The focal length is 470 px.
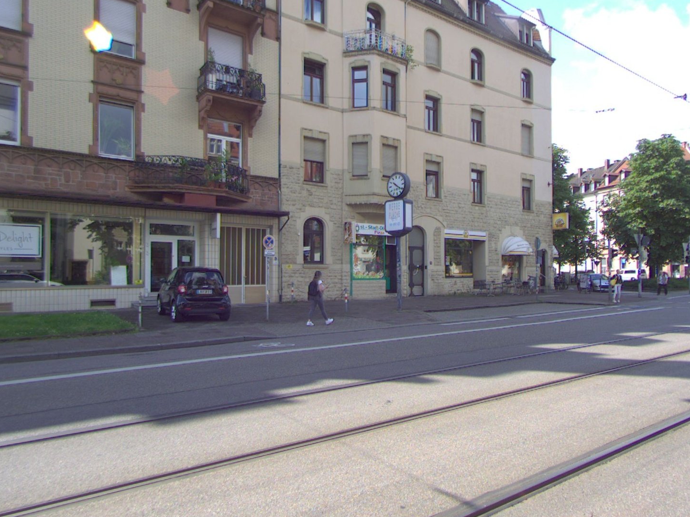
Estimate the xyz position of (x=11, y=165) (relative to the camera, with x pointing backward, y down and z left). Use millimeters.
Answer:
(-14187, -2798, 10390)

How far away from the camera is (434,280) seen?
25672 mm

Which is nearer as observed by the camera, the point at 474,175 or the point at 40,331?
the point at 40,331

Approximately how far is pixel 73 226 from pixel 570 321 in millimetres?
19601

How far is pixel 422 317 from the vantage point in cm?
1596

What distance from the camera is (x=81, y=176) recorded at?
15360 millimetres

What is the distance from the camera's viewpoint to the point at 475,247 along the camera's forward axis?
28690mm

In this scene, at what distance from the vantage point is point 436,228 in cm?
2585

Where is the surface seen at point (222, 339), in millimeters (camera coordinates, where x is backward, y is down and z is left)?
(-10913, 1838, 2880)

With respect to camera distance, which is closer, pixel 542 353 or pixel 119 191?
pixel 542 353

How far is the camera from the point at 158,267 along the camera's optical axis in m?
22.2

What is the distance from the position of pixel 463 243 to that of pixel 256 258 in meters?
14.6

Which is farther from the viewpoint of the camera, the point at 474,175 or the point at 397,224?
the point at 474,175

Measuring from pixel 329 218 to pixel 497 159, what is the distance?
13.4 meters

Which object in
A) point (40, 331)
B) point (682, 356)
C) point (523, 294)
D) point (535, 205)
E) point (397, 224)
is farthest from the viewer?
point (535, 205)

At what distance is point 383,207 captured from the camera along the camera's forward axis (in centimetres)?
1850

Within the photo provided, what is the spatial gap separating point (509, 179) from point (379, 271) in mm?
12292

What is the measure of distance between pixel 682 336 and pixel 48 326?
45.9 ft

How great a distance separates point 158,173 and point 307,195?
6.52m

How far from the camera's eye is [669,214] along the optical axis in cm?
4255

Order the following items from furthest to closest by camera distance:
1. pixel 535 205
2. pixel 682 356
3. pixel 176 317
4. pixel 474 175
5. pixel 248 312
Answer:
pixel 535 205, pixel 474 175, pixel 248 312, pixel 176 317, pixel 682 356

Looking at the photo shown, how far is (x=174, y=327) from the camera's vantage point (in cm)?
1154

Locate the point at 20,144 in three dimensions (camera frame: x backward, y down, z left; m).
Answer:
(-14.28, -3.43, 10.17)
